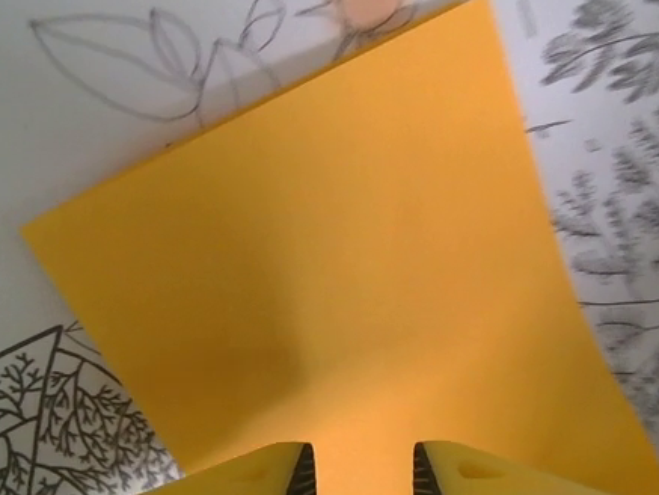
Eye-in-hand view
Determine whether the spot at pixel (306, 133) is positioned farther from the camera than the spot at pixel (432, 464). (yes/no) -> yes
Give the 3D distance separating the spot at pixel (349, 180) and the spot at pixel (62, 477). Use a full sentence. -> distance from the spot at pixel (349, 180) to the spot at pixel (62, 477) is roughly 3 inches
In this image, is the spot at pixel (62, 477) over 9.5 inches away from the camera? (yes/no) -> no
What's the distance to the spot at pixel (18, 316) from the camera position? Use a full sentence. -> Measured from the camera, the spot at pixel (18, 316) is 4 inches away.
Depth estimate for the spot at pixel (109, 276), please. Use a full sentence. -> The estimated depth of the spot at pixel (109, 276) from the camera is 4 inches.
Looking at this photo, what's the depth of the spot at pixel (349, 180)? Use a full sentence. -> The spot at pixel (349, 180) sits 4 inches from the camera.
